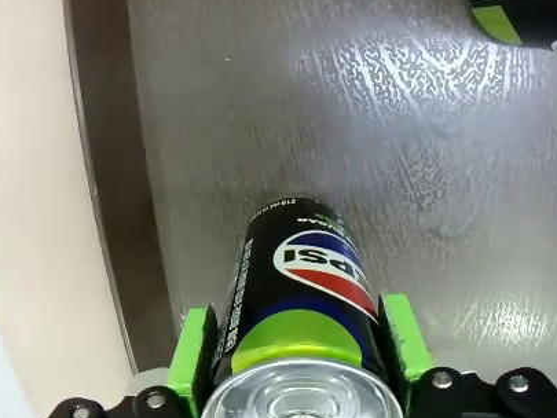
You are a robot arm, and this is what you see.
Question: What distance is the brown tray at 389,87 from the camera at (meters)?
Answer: approx. 0.20m

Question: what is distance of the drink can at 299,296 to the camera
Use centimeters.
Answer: approx. 13cm

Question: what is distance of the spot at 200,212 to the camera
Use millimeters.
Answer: approx. 224mm

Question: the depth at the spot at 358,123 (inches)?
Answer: approx. 8in

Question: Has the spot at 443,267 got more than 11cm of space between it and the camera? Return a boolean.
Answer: true

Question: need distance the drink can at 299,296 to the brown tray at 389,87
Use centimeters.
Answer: approx. 11cm

